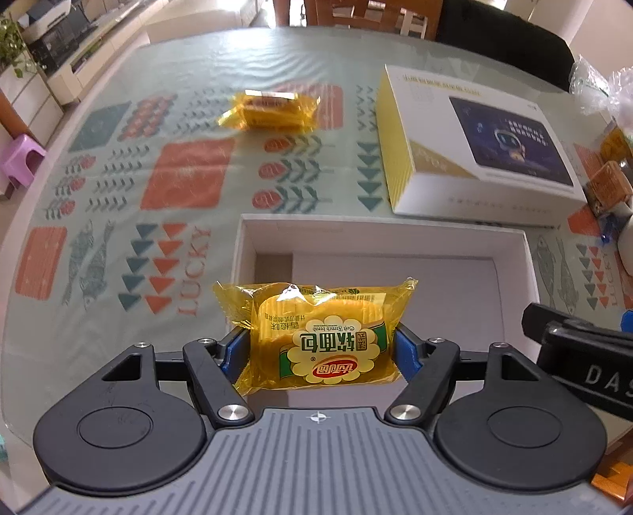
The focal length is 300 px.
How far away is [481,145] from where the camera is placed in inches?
9.96

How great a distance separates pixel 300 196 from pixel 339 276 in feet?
0.320

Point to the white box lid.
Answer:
(467, 150)

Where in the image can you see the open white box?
(526, 261)

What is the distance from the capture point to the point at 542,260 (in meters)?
0.288

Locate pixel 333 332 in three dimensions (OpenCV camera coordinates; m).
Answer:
(0.006, 0.033, 0.123)

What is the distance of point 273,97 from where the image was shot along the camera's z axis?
30.9cm

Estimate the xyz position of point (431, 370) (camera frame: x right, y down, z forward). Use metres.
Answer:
(0.033, 0.034, 0.078)

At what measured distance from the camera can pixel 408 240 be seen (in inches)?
9.69

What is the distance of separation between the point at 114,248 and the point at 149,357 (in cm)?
25.9

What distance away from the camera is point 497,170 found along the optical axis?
0.794 feet

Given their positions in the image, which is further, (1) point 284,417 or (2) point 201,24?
(2) point 201,24

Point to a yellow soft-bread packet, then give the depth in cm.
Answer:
(320, 337), 12.2 cm

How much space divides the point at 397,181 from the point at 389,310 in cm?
17.8

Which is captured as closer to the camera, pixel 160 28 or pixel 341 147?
pixel 341 147

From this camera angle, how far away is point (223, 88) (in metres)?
0.370

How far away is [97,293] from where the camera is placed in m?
0.249

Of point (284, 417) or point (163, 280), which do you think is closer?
point (284, 417)

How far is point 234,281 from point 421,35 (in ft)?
2.453

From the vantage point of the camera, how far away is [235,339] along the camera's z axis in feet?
0.370
